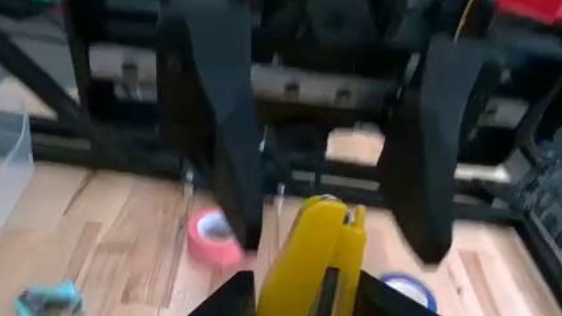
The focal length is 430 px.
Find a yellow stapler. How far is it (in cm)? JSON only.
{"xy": [307, 291], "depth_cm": 9.7}
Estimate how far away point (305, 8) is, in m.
0.155
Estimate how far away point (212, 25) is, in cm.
12.8
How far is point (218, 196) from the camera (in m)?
0.123
